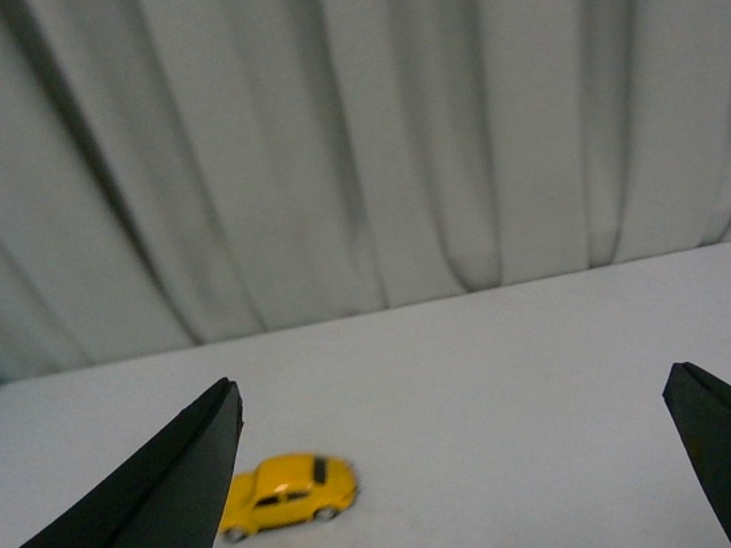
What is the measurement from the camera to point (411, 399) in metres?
0.49

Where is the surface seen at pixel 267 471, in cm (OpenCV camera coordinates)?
(-7.3, 14.9, 40.6)

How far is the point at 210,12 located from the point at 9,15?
16.4 cm

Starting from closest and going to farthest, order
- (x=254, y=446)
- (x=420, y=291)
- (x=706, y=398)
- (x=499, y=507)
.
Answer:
(x=706, y=398) < (x=499, y=507) < (x=254, y=446) < (x=420, y=291)

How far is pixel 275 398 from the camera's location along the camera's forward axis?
0.53 m

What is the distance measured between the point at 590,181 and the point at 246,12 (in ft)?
1.14

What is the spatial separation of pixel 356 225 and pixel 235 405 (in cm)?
44.4

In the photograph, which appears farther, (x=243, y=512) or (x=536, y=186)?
(x=536, y=186)

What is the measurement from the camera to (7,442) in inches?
22.30

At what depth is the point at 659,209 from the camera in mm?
519

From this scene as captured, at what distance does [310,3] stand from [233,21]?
6.2 cm

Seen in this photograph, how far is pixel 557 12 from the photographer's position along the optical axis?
397mm

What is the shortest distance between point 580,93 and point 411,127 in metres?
0.15

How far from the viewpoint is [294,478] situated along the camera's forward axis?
0.40 metres

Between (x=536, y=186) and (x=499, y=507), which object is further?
(x=536, y=186)

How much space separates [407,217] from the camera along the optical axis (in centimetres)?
51.8

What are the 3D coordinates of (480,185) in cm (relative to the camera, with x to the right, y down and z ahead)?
(11.3, -8.6, 51.1)

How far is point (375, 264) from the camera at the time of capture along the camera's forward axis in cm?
56.8

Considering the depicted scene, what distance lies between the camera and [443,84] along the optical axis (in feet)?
1.48

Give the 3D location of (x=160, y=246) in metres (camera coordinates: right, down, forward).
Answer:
(-0.210, -0.028, 0.550)

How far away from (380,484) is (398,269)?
0.740 feet

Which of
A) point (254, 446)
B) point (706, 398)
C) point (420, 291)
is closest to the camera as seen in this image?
point (706, 398)
